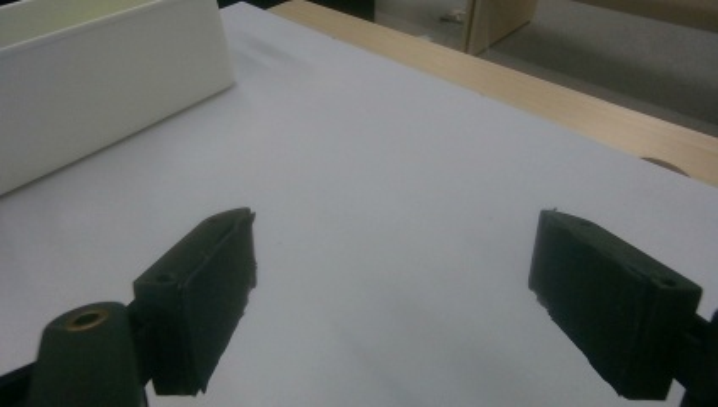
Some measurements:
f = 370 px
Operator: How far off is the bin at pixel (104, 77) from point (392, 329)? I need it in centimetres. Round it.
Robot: 29 cm
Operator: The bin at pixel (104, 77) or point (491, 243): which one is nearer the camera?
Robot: Point (491, 243)
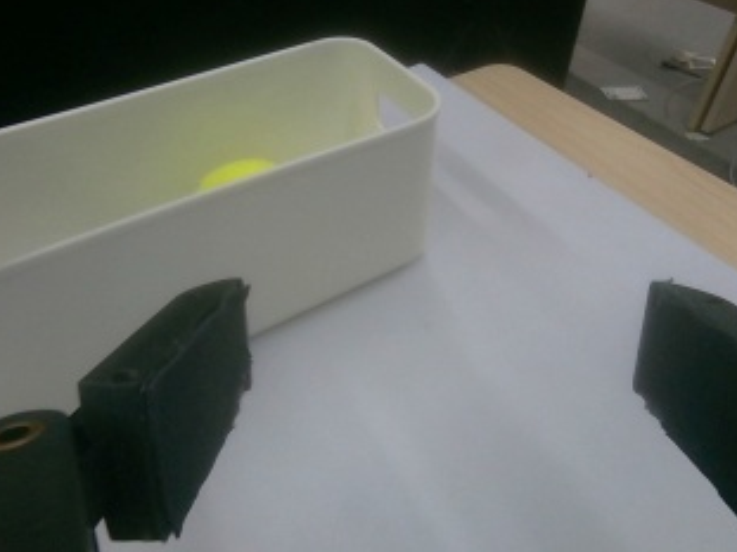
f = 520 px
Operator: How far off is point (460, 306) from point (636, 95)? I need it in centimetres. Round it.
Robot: 173 cm
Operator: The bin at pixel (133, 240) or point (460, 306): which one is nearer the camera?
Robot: The bin at pixel (133, 240)
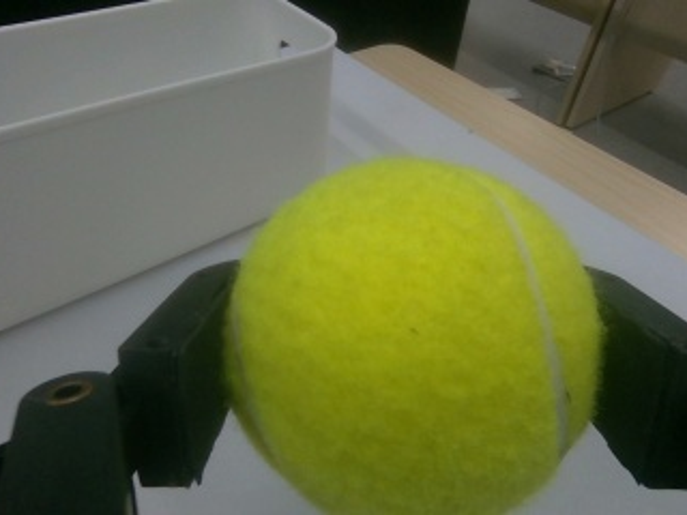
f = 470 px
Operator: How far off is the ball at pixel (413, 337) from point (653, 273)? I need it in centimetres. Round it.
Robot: 25 cm
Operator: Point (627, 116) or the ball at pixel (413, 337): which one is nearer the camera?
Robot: The ball at pixel (413, 337)
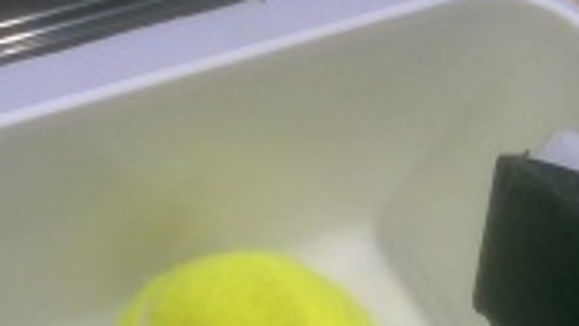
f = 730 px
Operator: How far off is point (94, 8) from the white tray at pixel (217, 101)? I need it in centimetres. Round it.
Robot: 114 cm
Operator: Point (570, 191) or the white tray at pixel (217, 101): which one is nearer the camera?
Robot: Point (570, 191)
